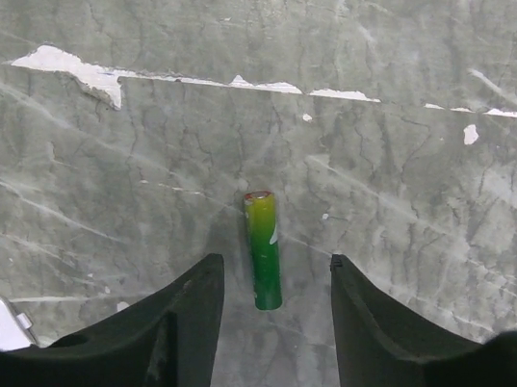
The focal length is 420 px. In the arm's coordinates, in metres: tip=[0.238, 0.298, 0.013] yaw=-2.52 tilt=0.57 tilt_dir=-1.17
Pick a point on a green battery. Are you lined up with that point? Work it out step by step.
Green battery: pixel (258, 199)
Spot straight below the gripper: (274, 263)
Gap right in the picture ~ -0.005 m
Gap up in the picture ~ 0.024 m
Picture right, in the arm's axes = (cos(yaw), sin(yaw)) = (cos(-2.52), sin(-2.52)) = (-0.813, -0.582)
Picture up, in the arm's axes = (-sin(yaw), cos(yaw)) = (0.582, -0.813)
Move = gap right * picture right + gap up * picture up = -0.005 * (-0.813, -0.582) + 0.024 * (0.582, -0.813) = (0.018, -0.017) m
New position = tip + move = (0.238, 0.298) + (0.018, -0.017) = (0.256, 0.281) m
Distance to move = sqrt(0.018**2 + (-0.017)**2) = 0.025 m
Lined up (within 0.02 m)? 0.025 >= 0.02, so no
